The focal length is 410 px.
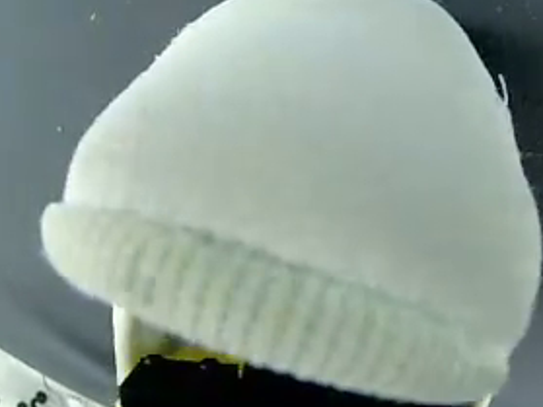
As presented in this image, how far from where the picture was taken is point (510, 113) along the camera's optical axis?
0.12 meters

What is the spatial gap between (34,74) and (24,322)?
168 mm

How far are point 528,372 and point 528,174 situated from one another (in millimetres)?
104

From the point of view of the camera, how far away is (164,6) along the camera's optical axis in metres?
0.13

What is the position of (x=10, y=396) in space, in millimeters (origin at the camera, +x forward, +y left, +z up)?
(1933, 1590, -1187)

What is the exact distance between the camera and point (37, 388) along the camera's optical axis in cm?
173.8

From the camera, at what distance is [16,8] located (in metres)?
0.15

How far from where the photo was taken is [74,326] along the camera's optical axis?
0.711ft

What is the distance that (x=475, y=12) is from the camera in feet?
0.36

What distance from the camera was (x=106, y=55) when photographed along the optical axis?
14.7cm

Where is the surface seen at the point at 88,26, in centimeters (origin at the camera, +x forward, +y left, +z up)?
(14.4, 7.5, 7.0)

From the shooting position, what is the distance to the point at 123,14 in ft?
0.46

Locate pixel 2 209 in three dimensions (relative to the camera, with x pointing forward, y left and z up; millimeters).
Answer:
(197, 152, -6)

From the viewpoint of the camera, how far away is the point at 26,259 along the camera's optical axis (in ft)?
0.68
